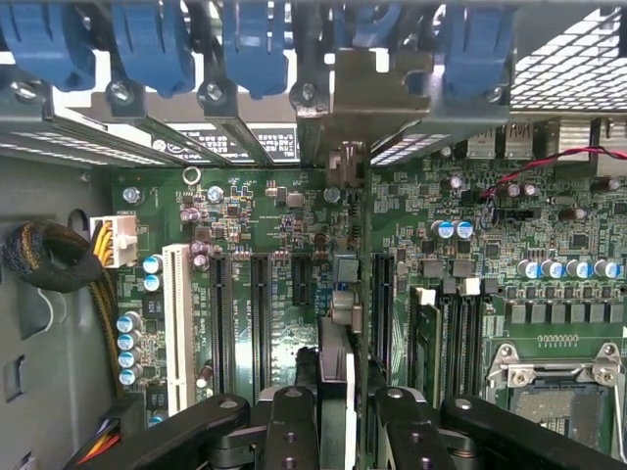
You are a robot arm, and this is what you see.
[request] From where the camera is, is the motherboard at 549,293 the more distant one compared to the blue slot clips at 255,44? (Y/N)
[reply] Y
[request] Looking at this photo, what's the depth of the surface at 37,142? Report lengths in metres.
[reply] about 0.112 m
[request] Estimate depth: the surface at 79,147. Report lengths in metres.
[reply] about 0.121 m
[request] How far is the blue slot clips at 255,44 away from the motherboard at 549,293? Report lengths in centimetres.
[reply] about 19.5 cm
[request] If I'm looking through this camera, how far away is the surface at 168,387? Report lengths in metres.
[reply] about 0.188 m
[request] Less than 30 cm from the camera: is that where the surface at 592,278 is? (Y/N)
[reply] Y
